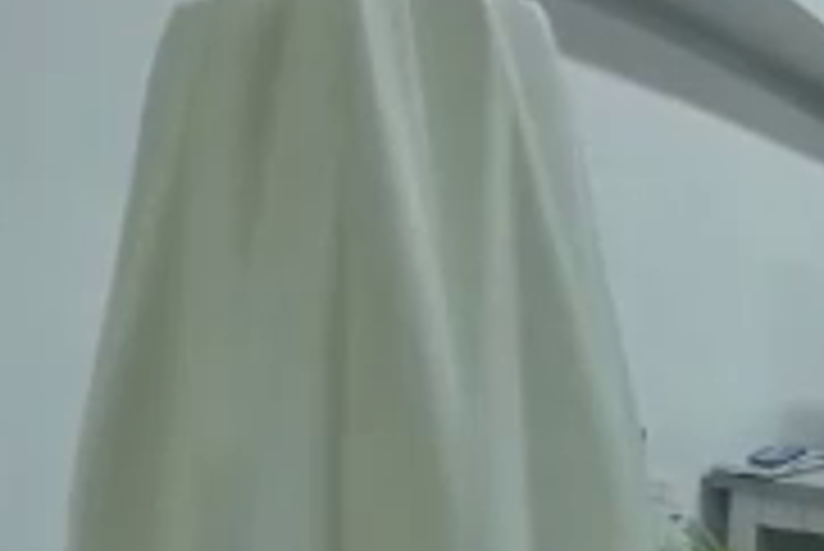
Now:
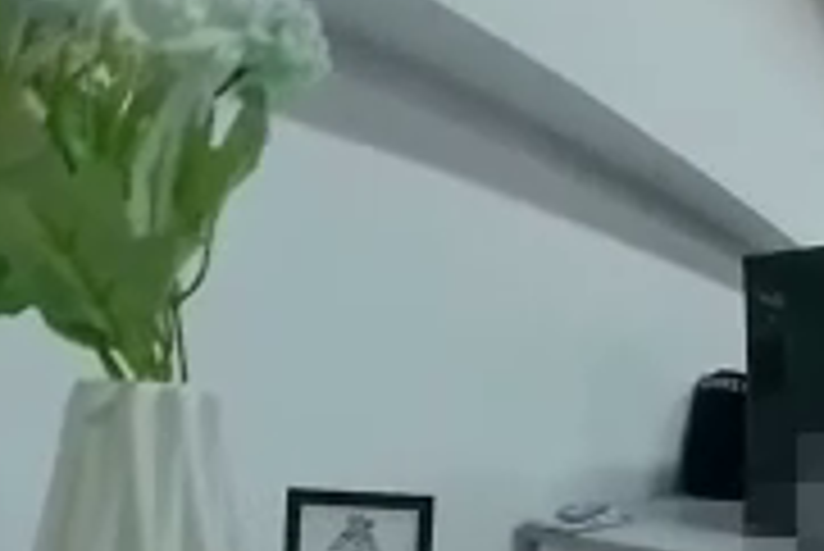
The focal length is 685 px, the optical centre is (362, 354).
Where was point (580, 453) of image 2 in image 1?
[767, 390]
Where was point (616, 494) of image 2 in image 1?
[811, 435]
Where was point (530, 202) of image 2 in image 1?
[696, 108]
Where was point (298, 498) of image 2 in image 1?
hidden
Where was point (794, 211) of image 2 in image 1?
out of view
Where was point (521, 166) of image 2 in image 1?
[682, 67]
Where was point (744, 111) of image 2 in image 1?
out of view
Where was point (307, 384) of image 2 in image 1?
hidden
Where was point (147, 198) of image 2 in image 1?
moved
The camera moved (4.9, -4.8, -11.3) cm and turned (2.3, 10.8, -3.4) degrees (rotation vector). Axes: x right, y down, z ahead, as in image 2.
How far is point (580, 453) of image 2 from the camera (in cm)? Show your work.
Same point in image 1: (767, 390)
Lens distortion: too large to triangulate
Estimated depth ≈ 130.5 cm
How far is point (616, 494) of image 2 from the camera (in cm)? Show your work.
Same point in image 1: (811, 435)
Lens distortion: too large to triangulate
Estimated depth ≈ 140.3 cm
